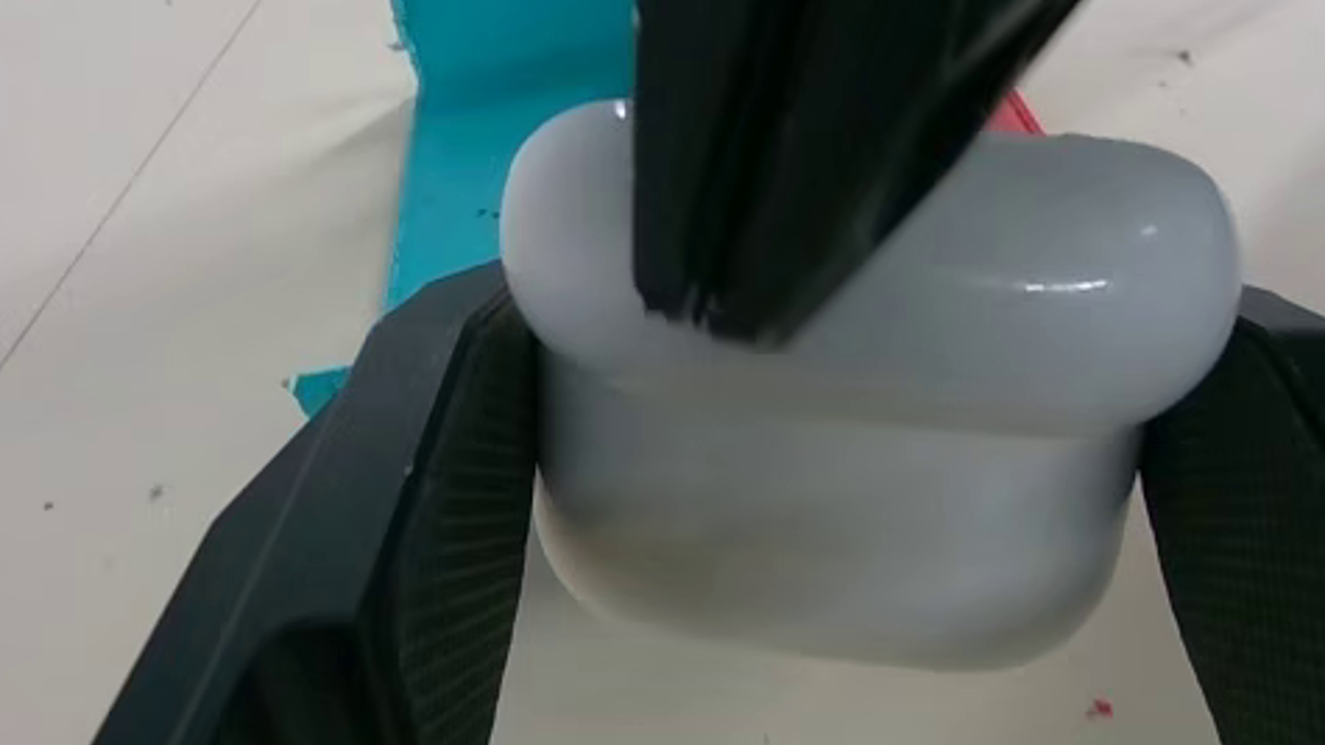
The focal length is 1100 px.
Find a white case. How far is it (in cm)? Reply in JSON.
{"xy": [868, 392], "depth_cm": 7.3}
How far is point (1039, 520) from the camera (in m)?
0.081
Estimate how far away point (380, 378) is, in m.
0.072
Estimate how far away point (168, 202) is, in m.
0.322
